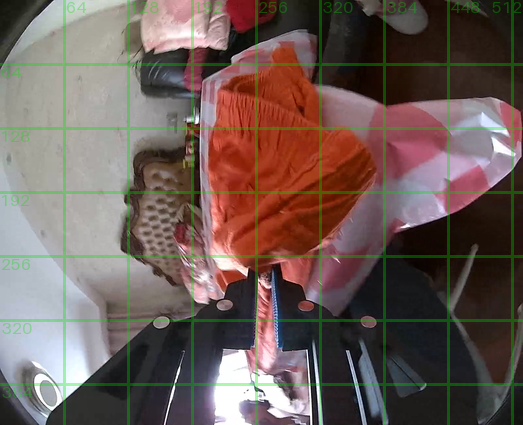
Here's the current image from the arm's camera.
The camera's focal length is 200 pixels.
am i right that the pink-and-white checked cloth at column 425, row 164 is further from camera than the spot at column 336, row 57 No.
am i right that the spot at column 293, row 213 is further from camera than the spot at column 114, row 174 No.
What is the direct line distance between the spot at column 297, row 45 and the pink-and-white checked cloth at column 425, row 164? 60.2 centimetres.
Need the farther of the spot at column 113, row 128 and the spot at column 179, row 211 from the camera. The spot at column 179, row 211.
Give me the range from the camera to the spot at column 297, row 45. 44.1 centimetres.
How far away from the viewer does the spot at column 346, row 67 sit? 59.1 centimetres.
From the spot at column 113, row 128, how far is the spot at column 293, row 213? 174.9 centimetres.
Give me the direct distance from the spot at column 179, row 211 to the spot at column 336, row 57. 166.5 centimetres.
